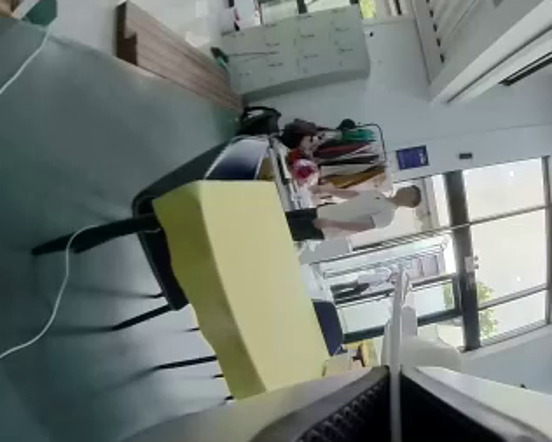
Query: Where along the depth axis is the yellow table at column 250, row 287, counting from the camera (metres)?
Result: 0.81 m
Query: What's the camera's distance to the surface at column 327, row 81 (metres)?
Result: 3.38 m
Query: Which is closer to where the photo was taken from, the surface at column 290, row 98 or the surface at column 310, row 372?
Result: the surface at column 310, row 372
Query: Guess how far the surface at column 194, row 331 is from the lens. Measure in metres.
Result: 1.60 m
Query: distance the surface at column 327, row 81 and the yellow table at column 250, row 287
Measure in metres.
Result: 3.38 m
